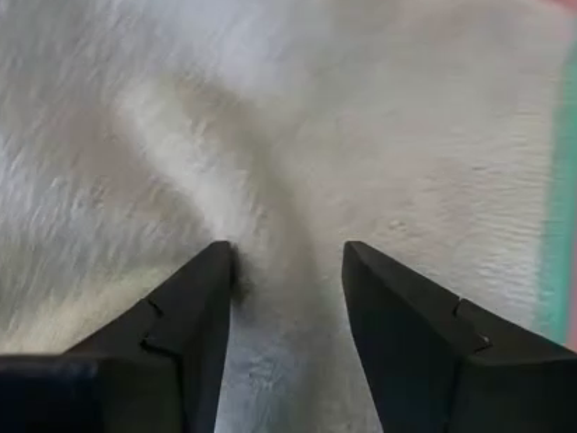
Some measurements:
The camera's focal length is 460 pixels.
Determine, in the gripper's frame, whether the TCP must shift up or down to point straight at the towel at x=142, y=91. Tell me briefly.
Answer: Move up.
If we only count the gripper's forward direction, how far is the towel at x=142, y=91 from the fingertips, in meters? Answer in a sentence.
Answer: The along-axis distance from the fingertips to the towel at x=142, y=91 works out to 0.031 m.
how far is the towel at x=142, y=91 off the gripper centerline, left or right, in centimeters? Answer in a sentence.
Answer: The left-right offset of the towel at x=142, y=91 with respect to the end effector is 4.1 cm to the left.
